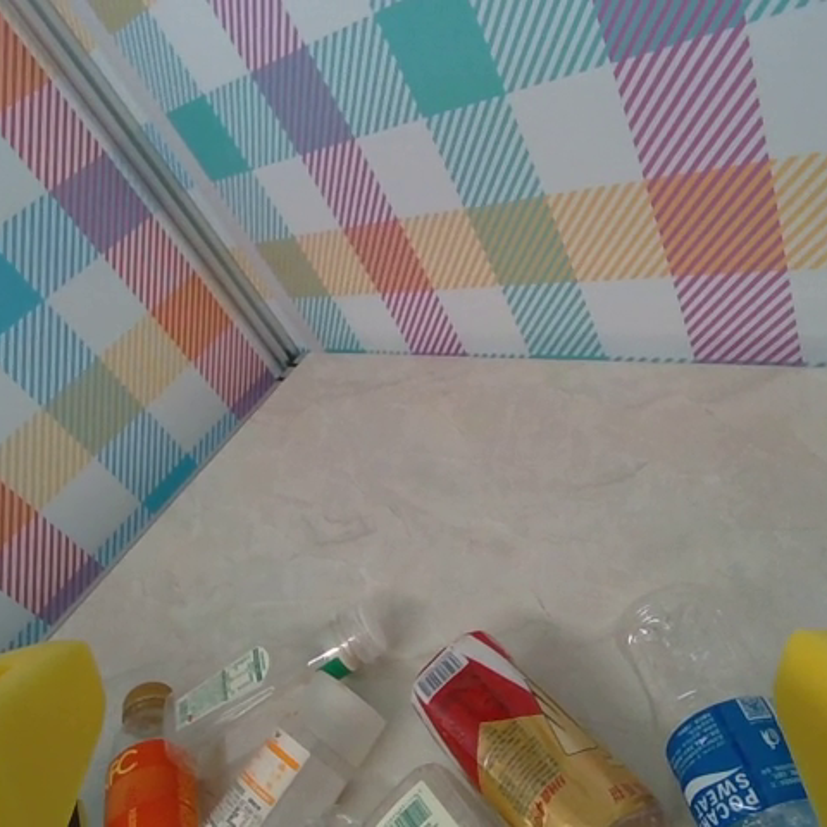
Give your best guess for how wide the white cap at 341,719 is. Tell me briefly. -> For the white cap at 341,719, the width is 1.3 inches.
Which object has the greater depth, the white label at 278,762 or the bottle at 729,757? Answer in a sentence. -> Out of the white label at 278,762 and the bottle at 729,757, the one further from the camera is the white label.
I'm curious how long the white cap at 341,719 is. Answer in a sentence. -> Physically, the white cap at 341,719 is about 2.2 inches in length.
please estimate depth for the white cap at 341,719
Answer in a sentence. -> The white cap at 341,719 has a depth from the camera of 16.6 inches.
